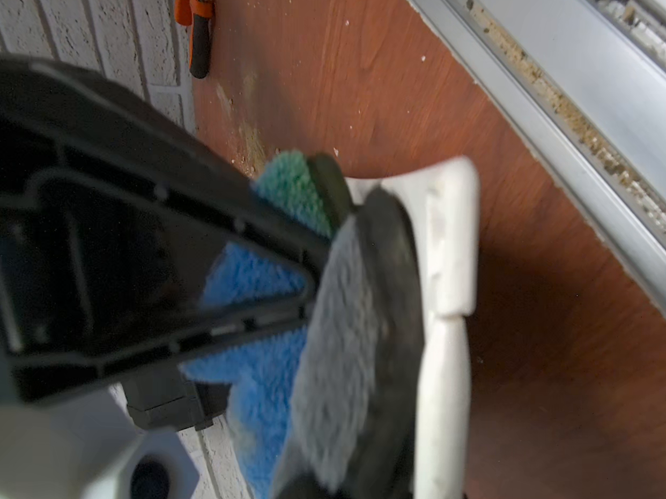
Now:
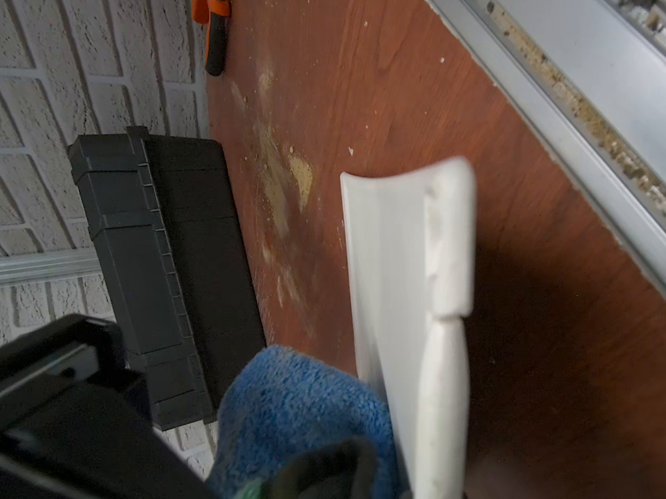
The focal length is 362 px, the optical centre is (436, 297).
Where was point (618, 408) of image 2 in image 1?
[604, 405]
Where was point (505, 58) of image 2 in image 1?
[485, 55]
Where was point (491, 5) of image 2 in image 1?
[471, 2]
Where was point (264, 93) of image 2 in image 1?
[249, 95]
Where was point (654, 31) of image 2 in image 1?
[631, 25]
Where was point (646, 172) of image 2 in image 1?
[626, 168]
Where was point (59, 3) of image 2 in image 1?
[38, 6]
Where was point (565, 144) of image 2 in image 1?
[546, 141]
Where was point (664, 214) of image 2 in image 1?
[644, 210]
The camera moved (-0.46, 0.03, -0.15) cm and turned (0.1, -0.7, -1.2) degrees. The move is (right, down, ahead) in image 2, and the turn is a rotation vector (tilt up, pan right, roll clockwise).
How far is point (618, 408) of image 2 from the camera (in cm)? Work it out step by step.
Match in image 1: (604, 405)
Lens distortion: small, but non-square pixels can throw off triangulation
Estimated depth ≈ 14.0 cm
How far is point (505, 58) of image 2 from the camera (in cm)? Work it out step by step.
Match in image 1: (485, 55)
Lens distortion: small, but non-square pixels can throw off triangulation
Estimated depth ≈ 14.7 cm
